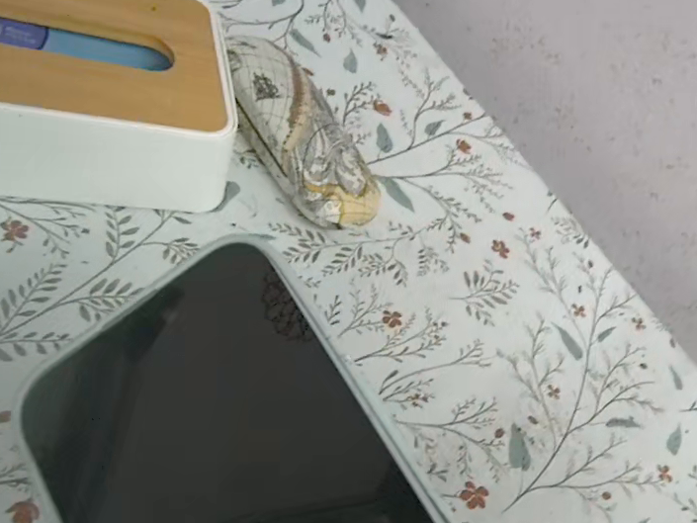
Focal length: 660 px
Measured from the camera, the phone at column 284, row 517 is 14.7 cm away.
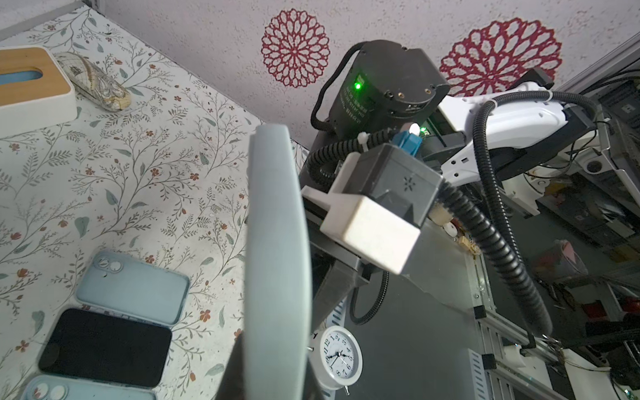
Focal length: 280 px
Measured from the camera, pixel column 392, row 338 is 62.7 cm away.
